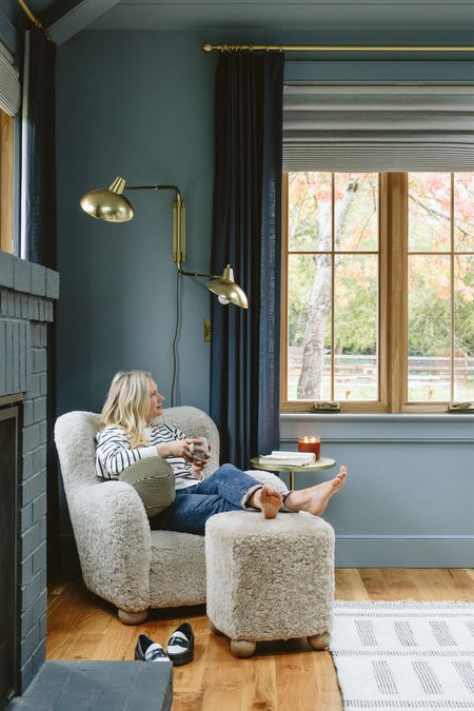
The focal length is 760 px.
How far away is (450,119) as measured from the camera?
380cm

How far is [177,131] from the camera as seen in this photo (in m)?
3.84

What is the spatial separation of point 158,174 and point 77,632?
2.21 m

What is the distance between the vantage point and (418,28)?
3.80 metres

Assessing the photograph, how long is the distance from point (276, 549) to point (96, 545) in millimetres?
818

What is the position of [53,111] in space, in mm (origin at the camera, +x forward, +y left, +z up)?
(3596, 872, 1160)

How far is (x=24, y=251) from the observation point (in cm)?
331

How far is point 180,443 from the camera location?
318 cm

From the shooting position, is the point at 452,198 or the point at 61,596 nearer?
the point at 61,596

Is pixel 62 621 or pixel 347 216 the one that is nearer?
pixel 62 621

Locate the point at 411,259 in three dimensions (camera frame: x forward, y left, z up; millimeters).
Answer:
(3941, -907, 499)

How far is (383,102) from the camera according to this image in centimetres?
379

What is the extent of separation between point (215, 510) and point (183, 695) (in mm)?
857

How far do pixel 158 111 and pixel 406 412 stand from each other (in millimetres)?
1994

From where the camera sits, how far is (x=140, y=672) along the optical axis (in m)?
2.05

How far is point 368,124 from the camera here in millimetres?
3807

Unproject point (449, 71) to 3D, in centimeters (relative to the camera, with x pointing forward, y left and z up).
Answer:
(379, -106, 142)

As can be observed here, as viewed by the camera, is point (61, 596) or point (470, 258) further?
point (470, 258)

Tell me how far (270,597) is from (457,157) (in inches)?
95.4

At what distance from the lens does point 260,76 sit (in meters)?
3.72

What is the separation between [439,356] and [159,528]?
174 cm
